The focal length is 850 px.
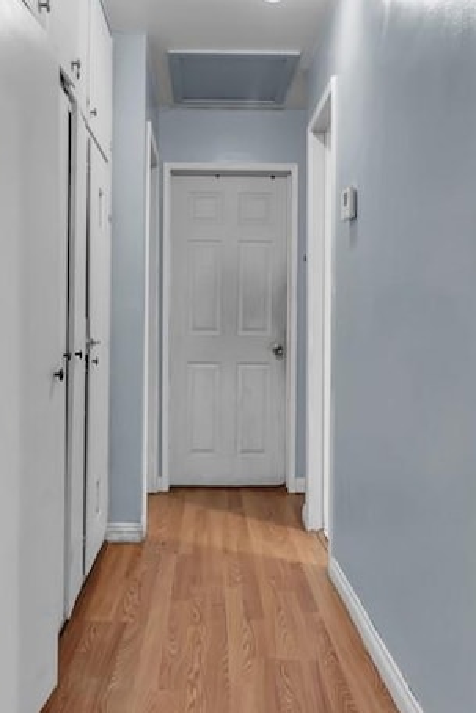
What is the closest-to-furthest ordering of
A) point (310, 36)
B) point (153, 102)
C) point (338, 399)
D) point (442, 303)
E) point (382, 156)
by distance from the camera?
point (442, 303) < point (382, 156) < point (338, 399) < point (310, 36) < point (153, 102)

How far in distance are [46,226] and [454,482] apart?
117 centimetres

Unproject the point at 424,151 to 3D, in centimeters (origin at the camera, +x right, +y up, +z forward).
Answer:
(46, 50, 211)

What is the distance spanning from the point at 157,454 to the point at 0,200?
3.70 meters

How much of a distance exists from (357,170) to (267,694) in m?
1.74

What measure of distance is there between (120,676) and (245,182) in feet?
11.9

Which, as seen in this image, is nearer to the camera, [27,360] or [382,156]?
[27,360]

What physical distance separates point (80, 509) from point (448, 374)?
1.59 meters

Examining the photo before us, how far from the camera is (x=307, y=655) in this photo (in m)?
2.64

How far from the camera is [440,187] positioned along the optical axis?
6.48 ft

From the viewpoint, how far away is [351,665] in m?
2.57

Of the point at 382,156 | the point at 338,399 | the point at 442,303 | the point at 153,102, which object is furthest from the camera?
the point at 153,102

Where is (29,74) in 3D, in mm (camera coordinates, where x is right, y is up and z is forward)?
(-490, 661, 1983)

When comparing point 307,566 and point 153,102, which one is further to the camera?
point 153,102

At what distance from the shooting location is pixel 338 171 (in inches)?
133

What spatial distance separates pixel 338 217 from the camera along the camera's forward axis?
3420 mm

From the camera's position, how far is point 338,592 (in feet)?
10.8

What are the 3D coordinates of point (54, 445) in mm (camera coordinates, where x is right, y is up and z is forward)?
(-496, -239, 2274)

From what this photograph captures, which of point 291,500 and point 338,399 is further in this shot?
point 291,500

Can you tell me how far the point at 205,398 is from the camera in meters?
5.47

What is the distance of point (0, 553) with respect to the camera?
1.77 m

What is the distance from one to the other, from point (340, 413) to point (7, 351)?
177 cm

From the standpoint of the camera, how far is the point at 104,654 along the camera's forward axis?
261 cm
